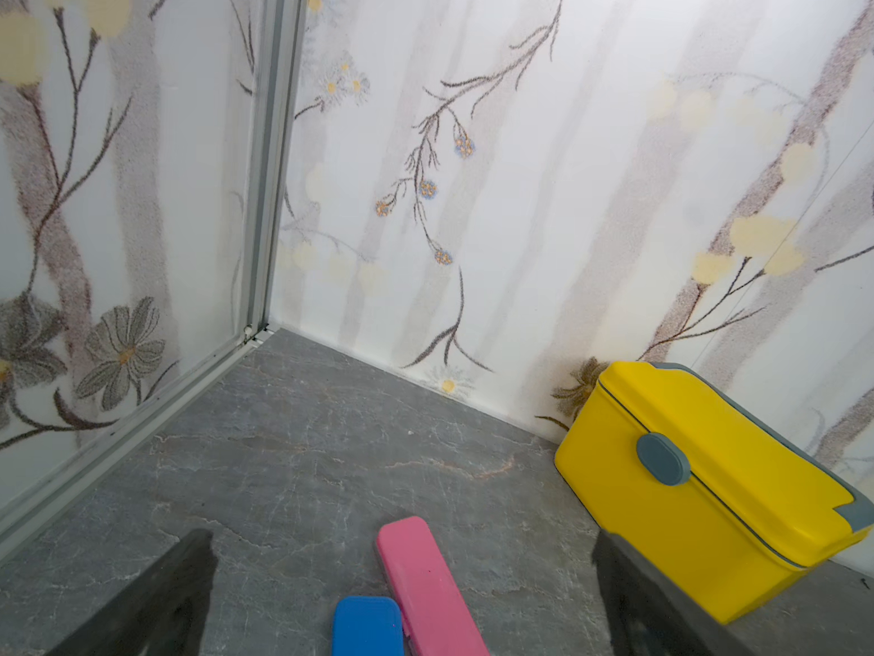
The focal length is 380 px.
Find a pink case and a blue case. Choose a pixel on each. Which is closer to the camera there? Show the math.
Pink case: at (437, 620), depth ≈ 28.0 cm
Blue case: at (366, 645), depth ≈ 25.3 cm
Comparison: 25.3 < 28.0
Answer: blue case
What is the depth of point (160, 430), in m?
0.36
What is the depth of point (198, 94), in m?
0.39
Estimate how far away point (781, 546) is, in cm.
28.0
